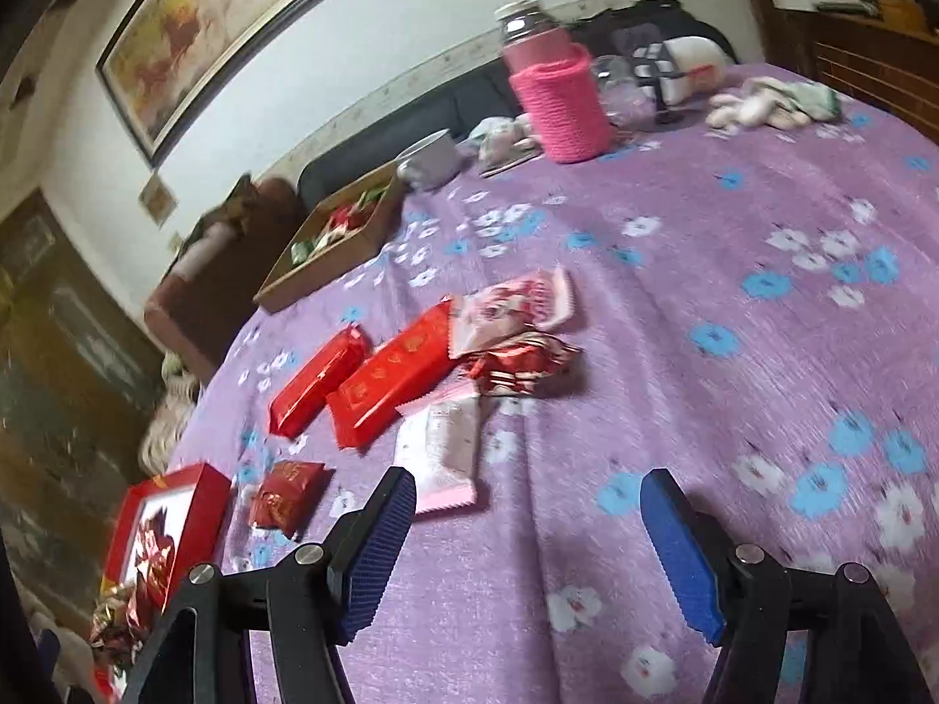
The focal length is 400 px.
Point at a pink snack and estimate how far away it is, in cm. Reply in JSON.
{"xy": [482, 318], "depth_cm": 22.1}
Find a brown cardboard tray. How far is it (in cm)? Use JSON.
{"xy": [283, 285], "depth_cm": 42.9}
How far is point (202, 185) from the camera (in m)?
1.50
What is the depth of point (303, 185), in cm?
141.5
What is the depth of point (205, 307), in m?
1.07
